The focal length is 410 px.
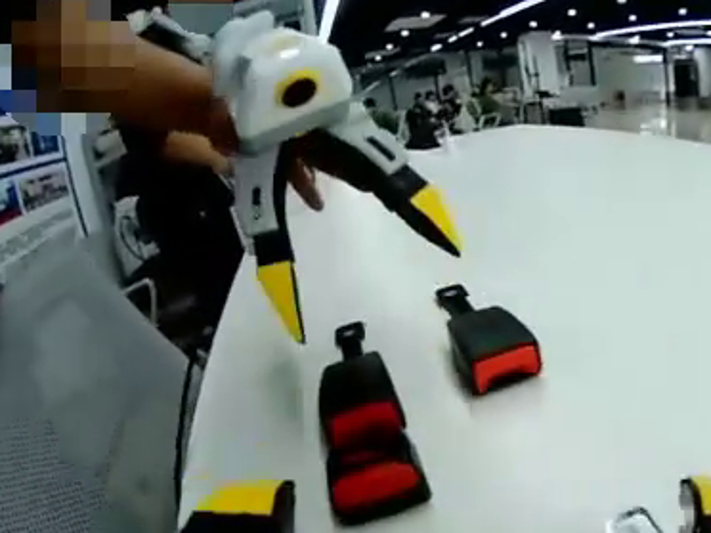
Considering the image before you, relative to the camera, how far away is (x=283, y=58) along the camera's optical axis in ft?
0.69

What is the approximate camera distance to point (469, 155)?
112.2 centimetres

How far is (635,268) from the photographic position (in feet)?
1.04

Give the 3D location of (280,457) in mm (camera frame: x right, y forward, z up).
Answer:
(-56, 244, -122)

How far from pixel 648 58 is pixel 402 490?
22.138 ft

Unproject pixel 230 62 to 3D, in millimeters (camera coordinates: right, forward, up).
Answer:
(-84, 219, 124)

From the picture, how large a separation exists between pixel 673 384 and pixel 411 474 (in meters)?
0.17

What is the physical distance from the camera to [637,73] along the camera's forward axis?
448.8 cm

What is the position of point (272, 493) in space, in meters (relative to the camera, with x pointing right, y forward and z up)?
(-0.036, 0.133, -0.082)

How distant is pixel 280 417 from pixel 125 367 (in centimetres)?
15.2

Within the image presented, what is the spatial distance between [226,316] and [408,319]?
0.25m

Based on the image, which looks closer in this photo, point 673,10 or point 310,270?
point 310,270

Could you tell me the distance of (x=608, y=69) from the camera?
474.3 centimetres

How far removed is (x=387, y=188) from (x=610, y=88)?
6423mm

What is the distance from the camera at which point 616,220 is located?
43.4 cm

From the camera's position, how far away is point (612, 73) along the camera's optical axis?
471.8cm

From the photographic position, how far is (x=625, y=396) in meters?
0.19

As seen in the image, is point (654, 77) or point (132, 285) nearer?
point (132, 285)

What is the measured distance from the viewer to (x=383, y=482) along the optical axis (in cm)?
17.1

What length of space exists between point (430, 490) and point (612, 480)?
0.09 m

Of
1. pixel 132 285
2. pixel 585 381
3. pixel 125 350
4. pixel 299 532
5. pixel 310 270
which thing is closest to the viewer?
pixel 299 532

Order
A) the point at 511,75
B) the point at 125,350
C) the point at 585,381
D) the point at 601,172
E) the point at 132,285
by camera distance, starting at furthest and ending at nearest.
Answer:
the point at 511,75 > the point at 132,285 > the point at 601,172 > the point at 125,350 > the point at 585,381
